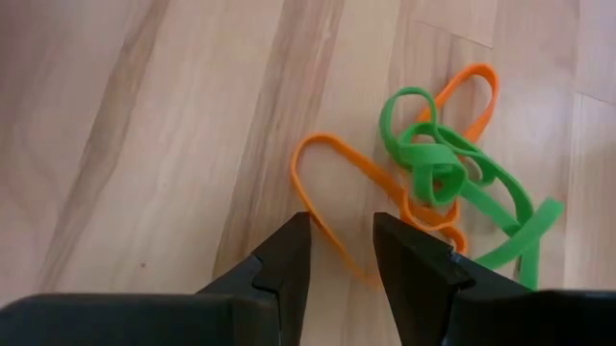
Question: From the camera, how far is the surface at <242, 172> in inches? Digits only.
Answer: 3.5

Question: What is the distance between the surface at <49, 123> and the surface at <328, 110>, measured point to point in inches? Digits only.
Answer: 3.0

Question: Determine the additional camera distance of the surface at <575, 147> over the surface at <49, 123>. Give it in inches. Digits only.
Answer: 1.5

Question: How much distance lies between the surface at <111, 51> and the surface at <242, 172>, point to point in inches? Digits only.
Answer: 2.0

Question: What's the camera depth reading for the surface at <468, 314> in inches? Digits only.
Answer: 2.1

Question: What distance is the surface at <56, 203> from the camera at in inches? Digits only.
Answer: 3.2

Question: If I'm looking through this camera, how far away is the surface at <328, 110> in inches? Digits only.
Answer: 3.9

